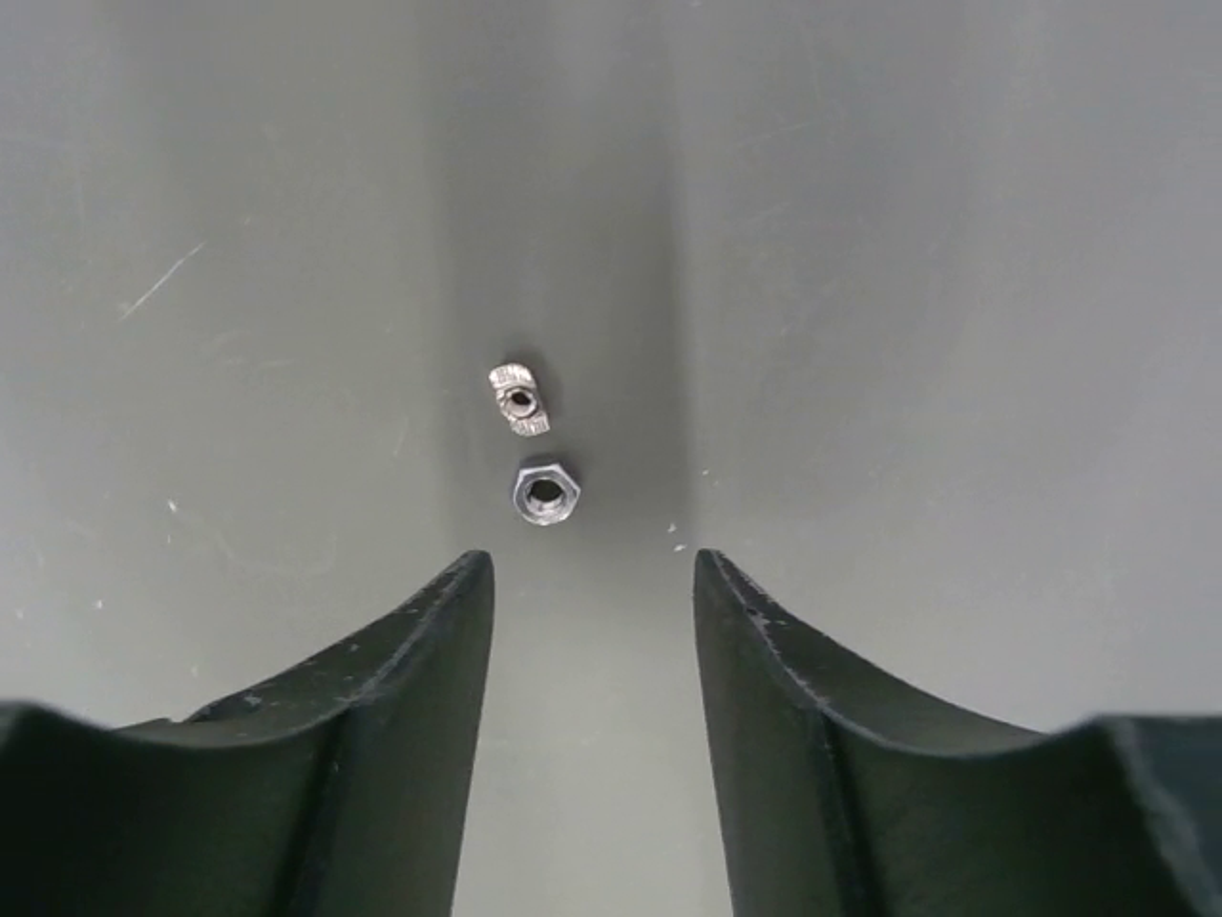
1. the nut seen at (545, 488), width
1.4 centimeters
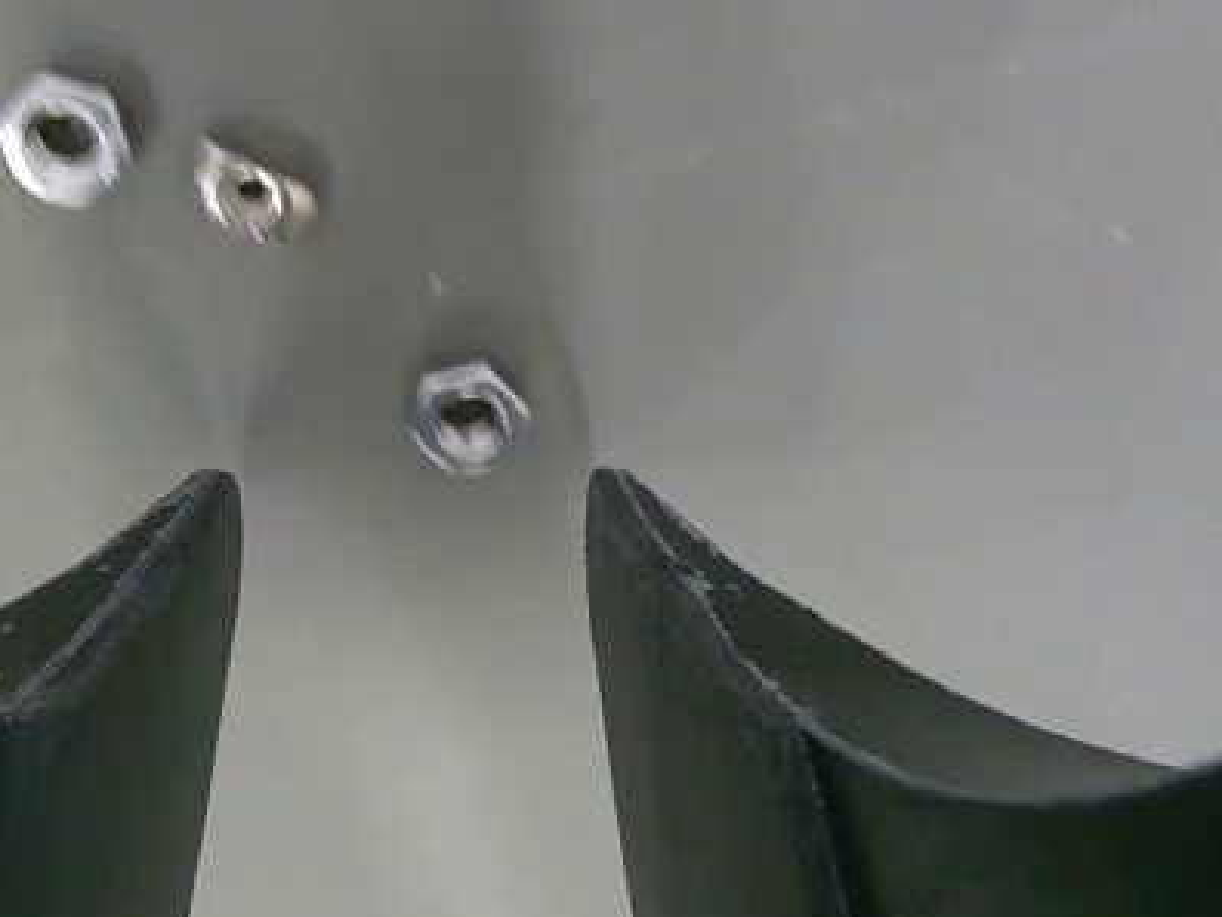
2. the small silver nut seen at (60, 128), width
1.4 centimeters
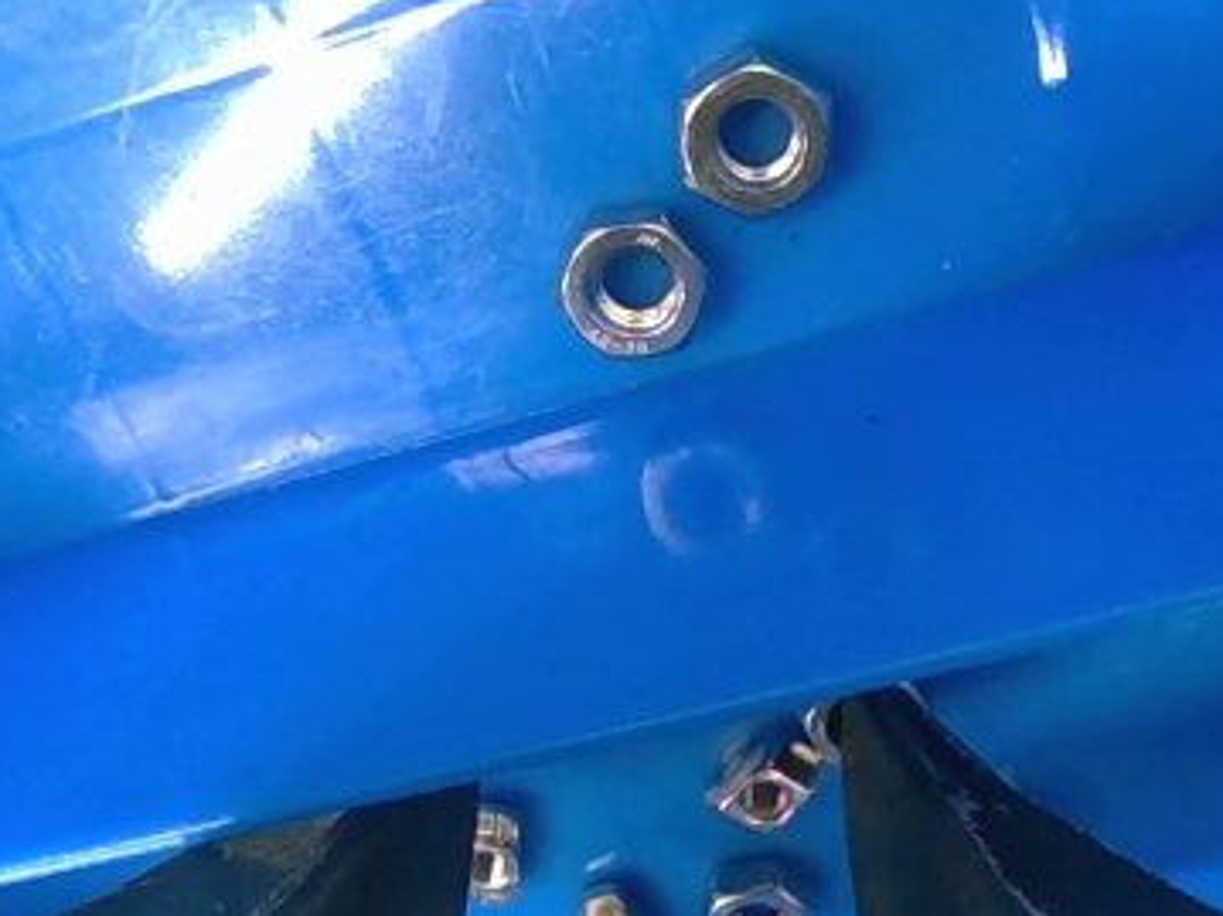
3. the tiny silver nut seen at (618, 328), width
1.3 centimeters
